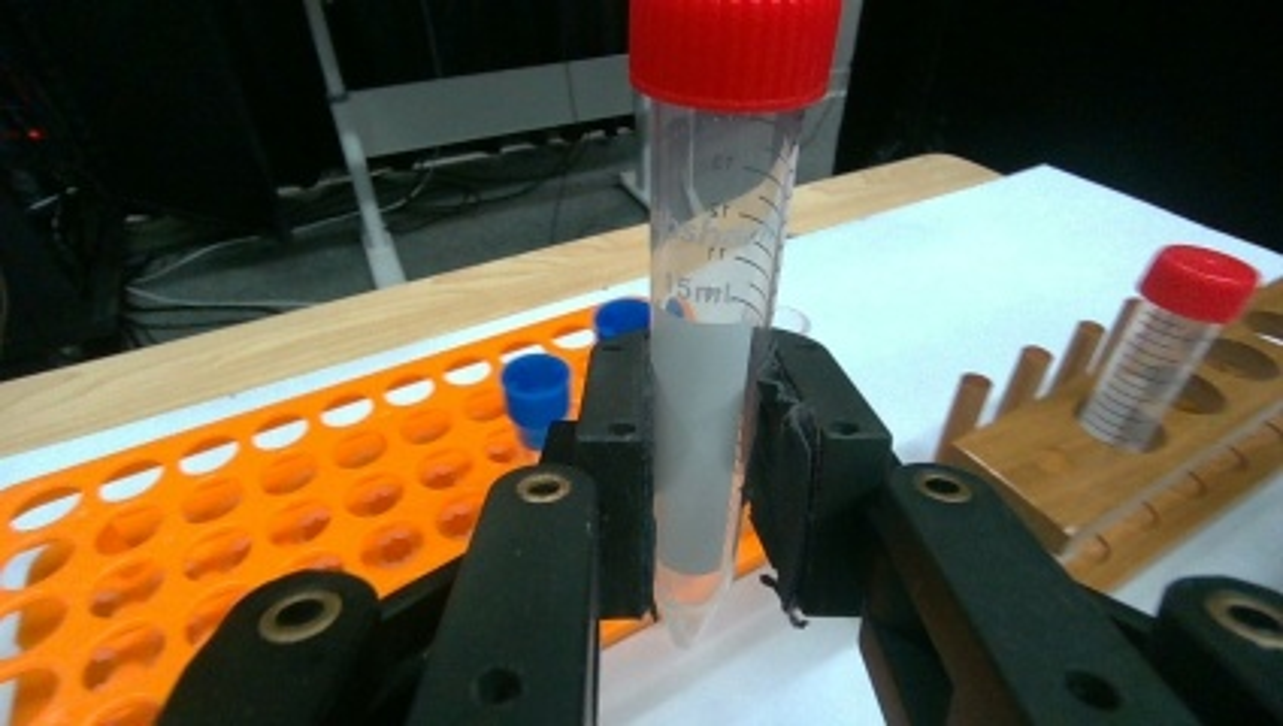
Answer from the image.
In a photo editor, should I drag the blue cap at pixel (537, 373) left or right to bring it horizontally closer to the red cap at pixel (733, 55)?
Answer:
Right
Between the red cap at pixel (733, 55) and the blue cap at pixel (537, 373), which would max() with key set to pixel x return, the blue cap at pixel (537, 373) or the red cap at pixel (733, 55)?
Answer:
The red cap
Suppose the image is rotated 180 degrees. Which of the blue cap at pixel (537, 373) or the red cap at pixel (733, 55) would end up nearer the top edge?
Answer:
The blue cap
